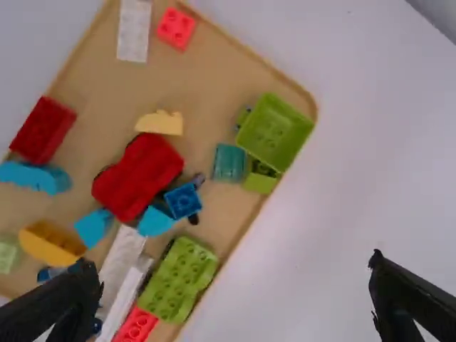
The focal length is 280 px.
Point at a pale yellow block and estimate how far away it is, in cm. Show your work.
Location: (160, 122)
Endpoints: (138, 120), (183, 124)
Size in the image = √((183 - 138)² + (124 - 120)²) = 45 px
Physical size ≈ 4.6 cm
Distance = focal length · physical size / size in the image = 280 · 4.6 / 45 = 28.6 cm
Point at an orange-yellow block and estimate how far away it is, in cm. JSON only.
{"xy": [51, 244], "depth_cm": 28.3}
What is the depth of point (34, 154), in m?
0.285
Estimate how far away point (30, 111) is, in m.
0.304
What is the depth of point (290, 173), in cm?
34.0
